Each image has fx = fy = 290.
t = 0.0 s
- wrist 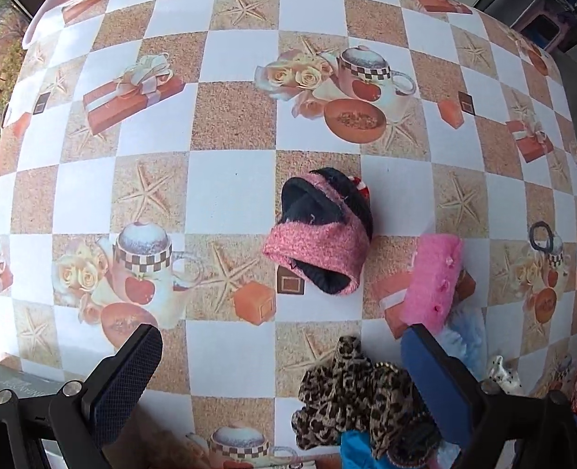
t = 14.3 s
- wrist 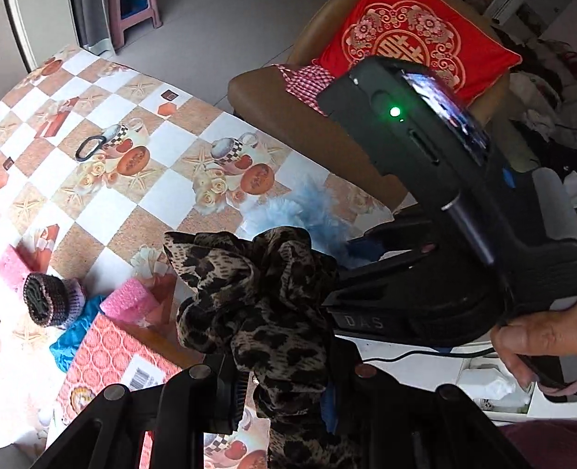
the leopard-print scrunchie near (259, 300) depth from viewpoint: 87 millimeters
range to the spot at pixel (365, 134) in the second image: 89 millimeters
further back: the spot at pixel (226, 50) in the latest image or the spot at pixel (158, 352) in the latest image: the spot at pixel (226, 50) in the latest image
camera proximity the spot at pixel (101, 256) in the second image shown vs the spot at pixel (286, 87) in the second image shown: the spot at pixel (101, 256) in the second image shown
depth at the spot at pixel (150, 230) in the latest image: 320 millimeters
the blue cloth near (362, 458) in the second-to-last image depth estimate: 160 millimeters
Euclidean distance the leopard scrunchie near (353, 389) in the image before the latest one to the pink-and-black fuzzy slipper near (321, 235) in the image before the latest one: 101 millimeters
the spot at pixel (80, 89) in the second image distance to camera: 362 millimeters
